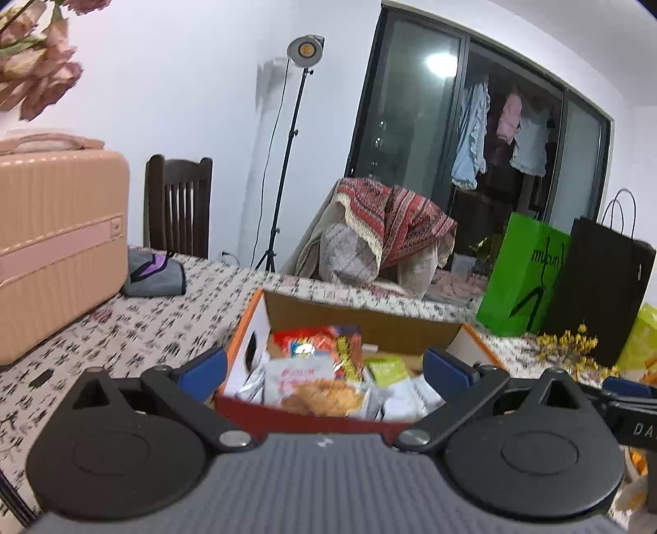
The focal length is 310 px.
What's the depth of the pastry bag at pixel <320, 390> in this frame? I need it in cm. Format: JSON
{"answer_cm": 25.2}
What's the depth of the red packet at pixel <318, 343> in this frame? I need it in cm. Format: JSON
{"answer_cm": 33.9}
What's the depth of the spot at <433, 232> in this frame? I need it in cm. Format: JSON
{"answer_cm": 117.4}
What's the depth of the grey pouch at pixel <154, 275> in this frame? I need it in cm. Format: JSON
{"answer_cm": 51.4}
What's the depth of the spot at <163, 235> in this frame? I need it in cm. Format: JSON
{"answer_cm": 79.7}
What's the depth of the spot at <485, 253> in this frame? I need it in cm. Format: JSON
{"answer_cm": 359.6}
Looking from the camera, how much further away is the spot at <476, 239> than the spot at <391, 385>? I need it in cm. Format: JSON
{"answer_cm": 306.9}
